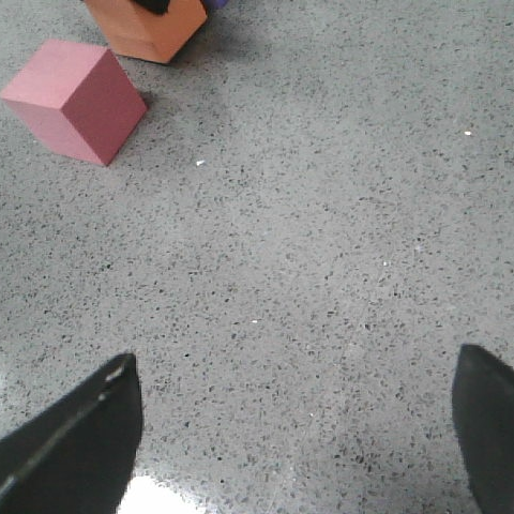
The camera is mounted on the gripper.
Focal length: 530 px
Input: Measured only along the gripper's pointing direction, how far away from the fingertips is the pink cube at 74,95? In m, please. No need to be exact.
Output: Roughly 0.26 m.
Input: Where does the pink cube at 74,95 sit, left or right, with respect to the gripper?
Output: Left.
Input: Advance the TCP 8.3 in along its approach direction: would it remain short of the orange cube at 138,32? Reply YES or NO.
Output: YES.
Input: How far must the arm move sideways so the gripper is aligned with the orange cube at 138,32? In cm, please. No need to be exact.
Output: Left by 13 cm.
